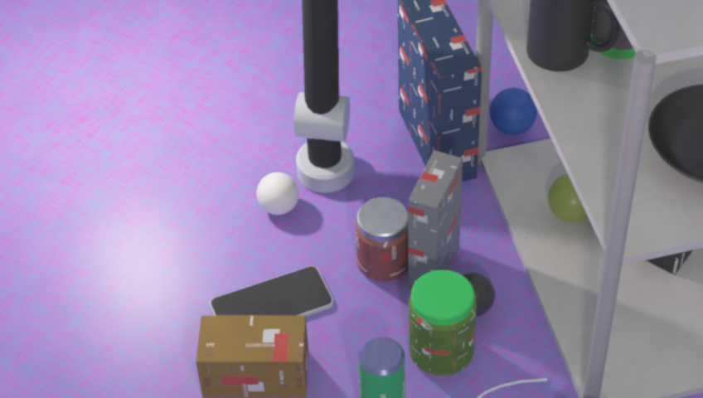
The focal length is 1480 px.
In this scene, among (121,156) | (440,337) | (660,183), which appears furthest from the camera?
(121,156)

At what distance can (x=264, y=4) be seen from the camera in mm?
2286

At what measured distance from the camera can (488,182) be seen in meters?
2.024

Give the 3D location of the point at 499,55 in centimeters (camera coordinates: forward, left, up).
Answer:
(219.2, -22.0, 21.2)

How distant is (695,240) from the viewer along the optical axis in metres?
1.557

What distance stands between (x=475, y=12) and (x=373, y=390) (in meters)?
0.778

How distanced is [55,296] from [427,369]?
496 mm

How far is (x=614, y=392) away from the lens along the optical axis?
1778mm

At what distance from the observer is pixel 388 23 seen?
2247 millimetres

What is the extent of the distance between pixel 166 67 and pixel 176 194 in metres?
0.256

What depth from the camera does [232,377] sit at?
177.2 centimetres

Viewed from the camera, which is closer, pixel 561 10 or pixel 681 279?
pixel 561 10

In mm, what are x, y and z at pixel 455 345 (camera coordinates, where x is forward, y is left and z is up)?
(1765, -124, -175)

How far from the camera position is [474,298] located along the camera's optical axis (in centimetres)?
176.9

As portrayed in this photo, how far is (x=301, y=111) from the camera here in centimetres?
193.7

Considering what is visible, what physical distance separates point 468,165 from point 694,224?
19.11 inches

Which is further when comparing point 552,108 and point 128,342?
point 128,342
